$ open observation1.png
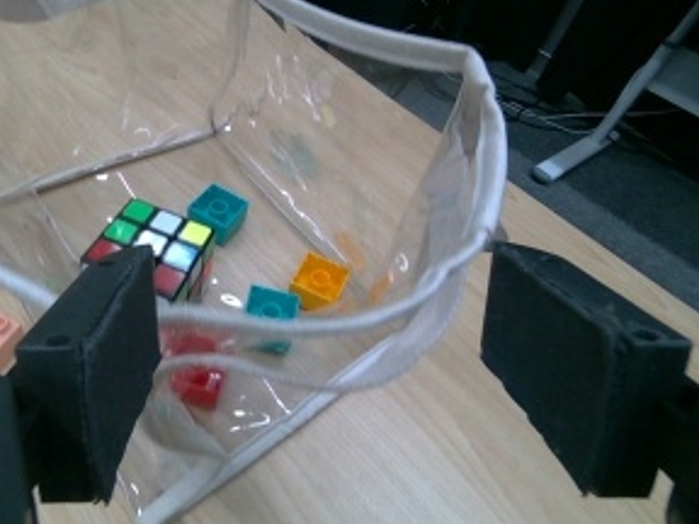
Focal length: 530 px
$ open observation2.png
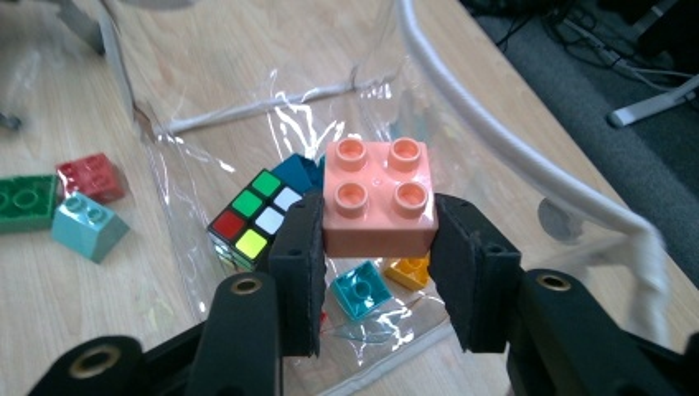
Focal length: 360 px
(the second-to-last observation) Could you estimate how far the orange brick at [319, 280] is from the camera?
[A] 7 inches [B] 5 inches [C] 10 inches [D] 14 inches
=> D
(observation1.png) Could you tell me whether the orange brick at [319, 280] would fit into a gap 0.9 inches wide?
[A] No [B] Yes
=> A
